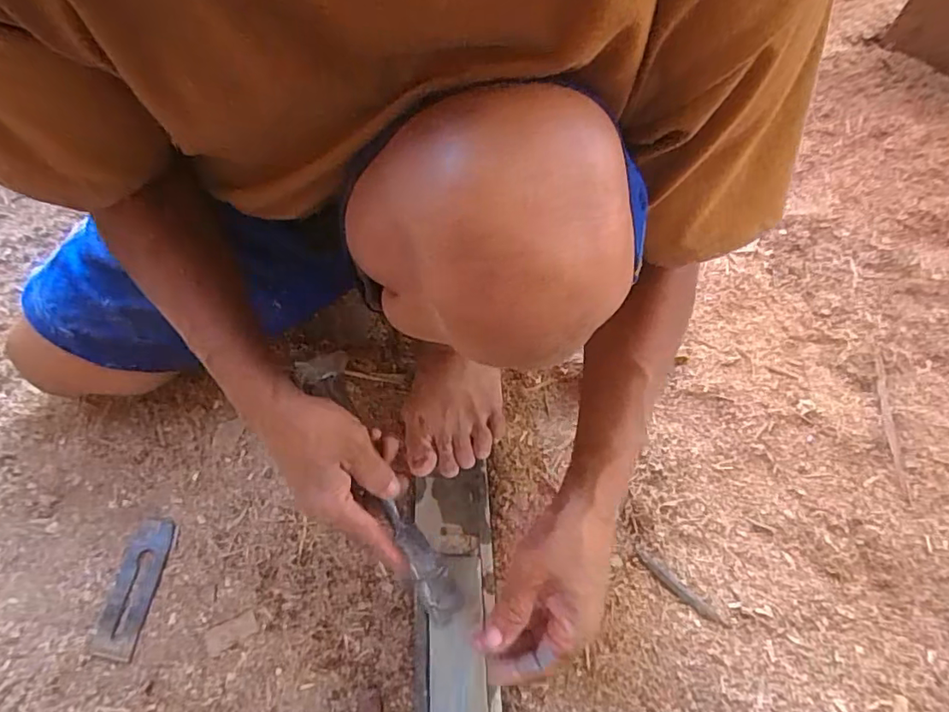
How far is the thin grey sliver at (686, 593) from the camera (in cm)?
55.1
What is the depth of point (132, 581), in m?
0.58
